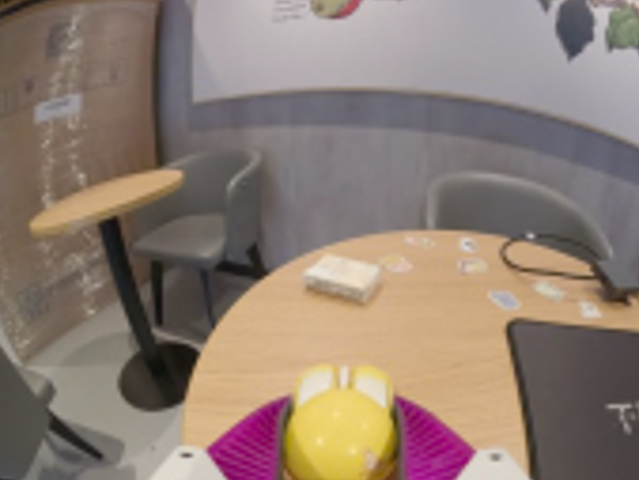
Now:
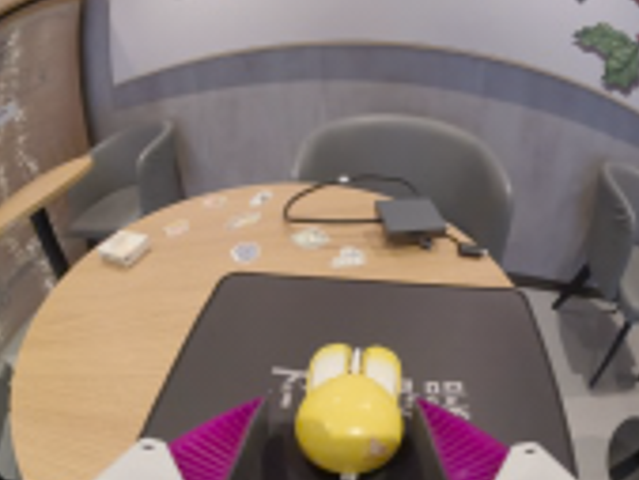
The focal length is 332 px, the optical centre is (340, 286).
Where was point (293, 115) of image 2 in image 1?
[392, 163]
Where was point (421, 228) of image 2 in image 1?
[630, 288]
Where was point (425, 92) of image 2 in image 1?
[523, 154]
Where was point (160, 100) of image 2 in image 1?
[246, 127]
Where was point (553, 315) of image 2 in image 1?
hidden
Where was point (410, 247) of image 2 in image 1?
[618, 302]
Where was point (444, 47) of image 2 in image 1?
[543, 110]
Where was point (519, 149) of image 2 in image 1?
[600, 214]
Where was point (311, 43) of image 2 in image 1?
[419, 92]
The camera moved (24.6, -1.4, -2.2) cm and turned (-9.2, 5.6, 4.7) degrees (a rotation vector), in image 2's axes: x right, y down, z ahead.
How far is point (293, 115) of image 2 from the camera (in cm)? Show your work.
Same point in image 1: (392, 163)
Lens distortion: too large to triangulate
Depth ≈ 126.6 cm
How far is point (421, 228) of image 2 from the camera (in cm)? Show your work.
Same point in image 1: (630, 288)
Lens distortion: too large to triangulate
Depth ≈ 34.1 cm
